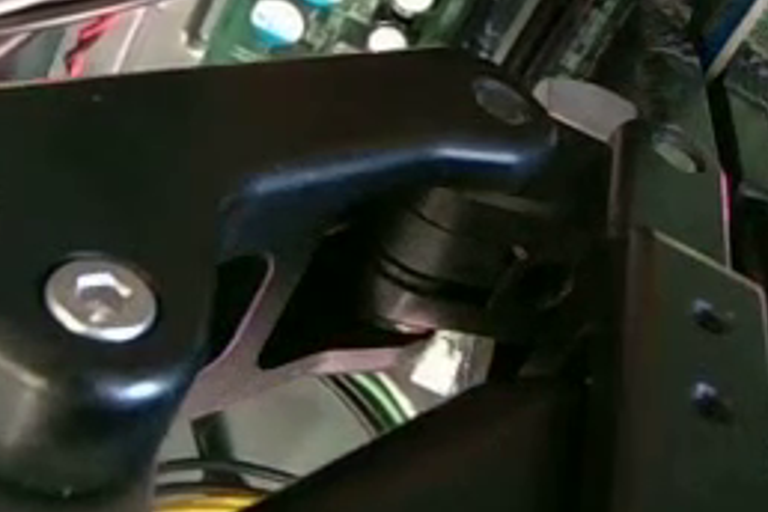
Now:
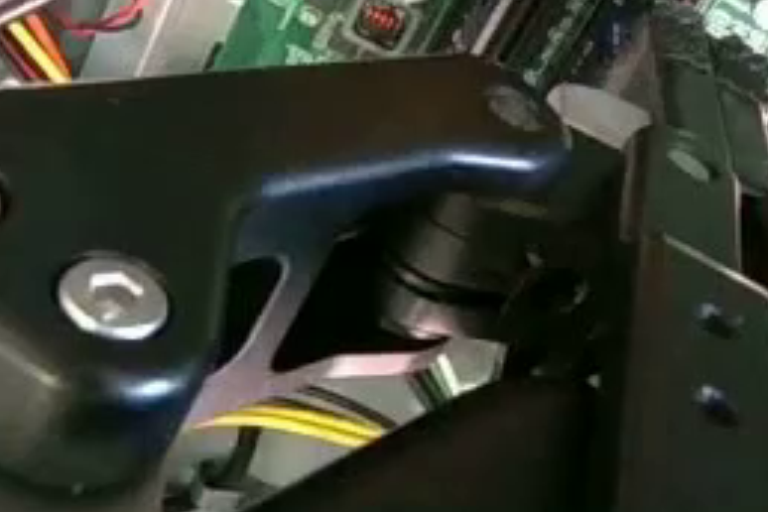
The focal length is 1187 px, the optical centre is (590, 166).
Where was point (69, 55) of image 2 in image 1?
hidden
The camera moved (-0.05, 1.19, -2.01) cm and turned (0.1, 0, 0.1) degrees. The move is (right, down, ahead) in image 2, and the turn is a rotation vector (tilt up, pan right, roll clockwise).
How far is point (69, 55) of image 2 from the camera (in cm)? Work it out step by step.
Match in image 1: hidden, so can't triangulate
Depth by eye: about 20.9 cm
